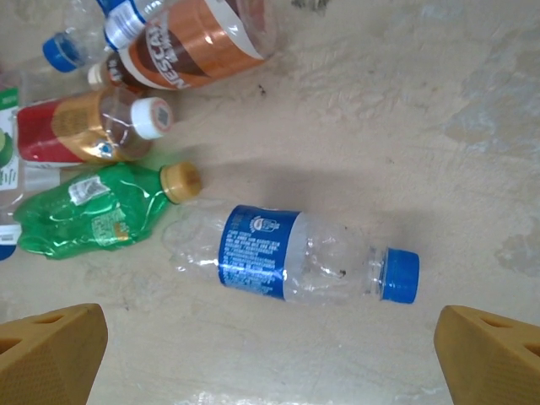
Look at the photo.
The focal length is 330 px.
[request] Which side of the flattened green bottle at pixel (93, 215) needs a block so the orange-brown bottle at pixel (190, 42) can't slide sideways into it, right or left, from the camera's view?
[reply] Right.
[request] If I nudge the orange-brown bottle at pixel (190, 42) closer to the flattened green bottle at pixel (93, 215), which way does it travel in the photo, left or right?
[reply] Left.
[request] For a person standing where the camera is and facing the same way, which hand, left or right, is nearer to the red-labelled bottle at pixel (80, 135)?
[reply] Left.
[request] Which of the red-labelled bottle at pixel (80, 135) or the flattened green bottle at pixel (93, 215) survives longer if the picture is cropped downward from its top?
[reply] The flattened green bottle.
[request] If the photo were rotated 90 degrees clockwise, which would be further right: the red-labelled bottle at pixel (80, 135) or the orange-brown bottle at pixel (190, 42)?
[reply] The orange-brown bottle.
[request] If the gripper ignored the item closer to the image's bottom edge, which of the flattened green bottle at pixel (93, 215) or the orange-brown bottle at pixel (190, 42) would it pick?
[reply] The orange-brown bottle.
